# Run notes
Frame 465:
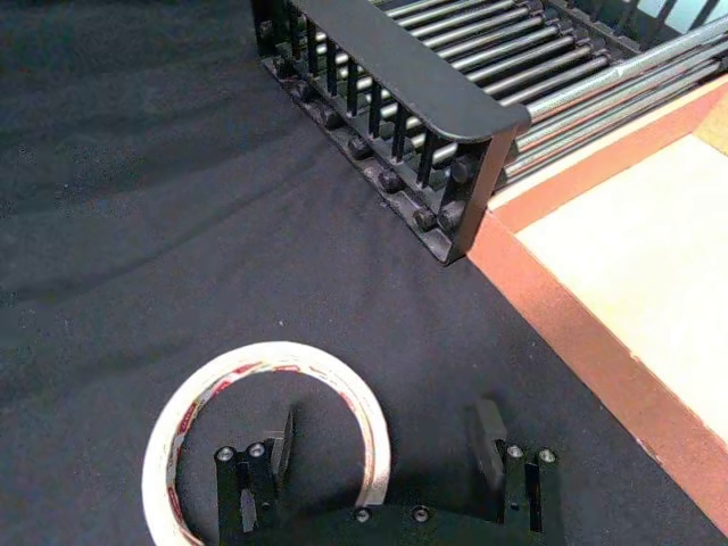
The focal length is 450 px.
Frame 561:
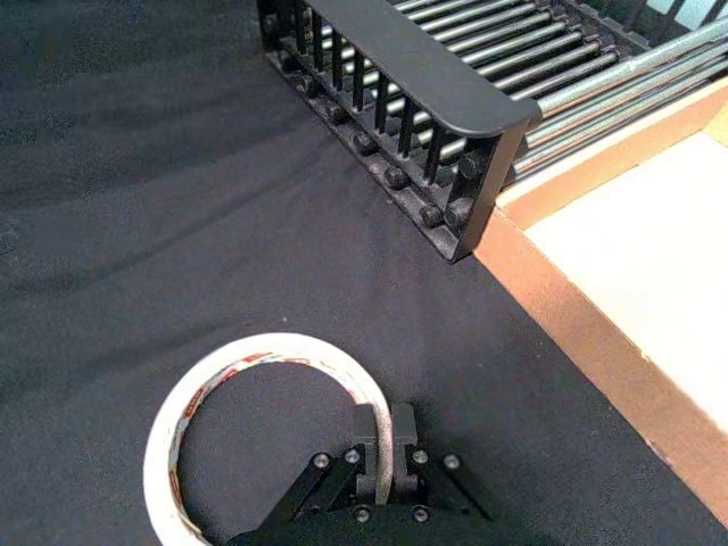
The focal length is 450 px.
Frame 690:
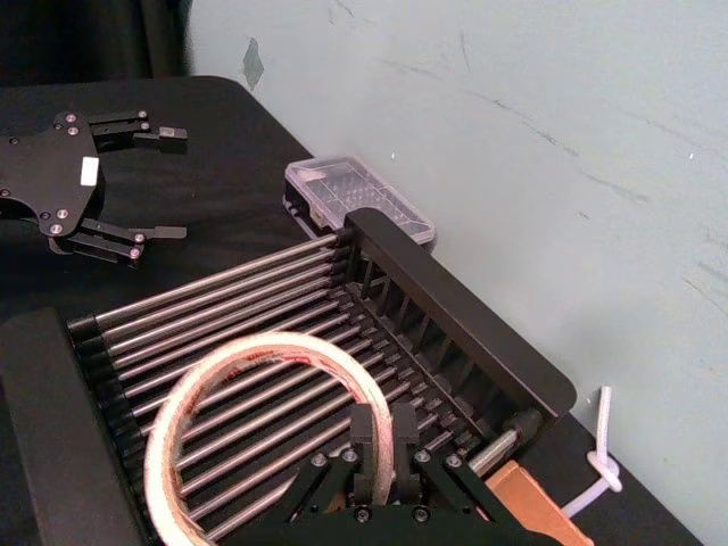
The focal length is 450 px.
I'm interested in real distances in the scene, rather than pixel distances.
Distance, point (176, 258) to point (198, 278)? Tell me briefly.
Estimated: 1.3 inches.
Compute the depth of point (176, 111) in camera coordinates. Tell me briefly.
Around 24.4 inches.
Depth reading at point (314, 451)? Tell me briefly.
Approximately 11.9 inches.
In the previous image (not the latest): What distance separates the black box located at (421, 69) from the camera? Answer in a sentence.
It's 6.7 inches away.
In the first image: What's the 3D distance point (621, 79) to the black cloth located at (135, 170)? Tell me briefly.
approx 10.3 inches
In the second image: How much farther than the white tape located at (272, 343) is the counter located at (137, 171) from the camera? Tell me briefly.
Roughly 2.6 inches.
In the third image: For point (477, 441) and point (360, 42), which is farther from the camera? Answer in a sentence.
Point (360, 42), it's more distant.
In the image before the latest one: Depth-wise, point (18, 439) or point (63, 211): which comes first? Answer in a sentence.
Point (18, 439) is nearer.
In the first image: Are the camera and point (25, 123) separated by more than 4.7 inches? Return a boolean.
True
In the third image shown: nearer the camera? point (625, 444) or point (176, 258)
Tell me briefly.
point (625, 444)
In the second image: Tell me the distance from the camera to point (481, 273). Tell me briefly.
8.8 inches.
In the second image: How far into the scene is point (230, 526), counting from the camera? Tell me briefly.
About 6.3 inches from the camera.
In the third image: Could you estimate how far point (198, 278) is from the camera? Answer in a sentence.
It's about 15.8 inches away.
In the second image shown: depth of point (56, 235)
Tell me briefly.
Somewhere near 9.1 inches.
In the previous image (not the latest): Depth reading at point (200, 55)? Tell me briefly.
Roughly 12.7 inches.
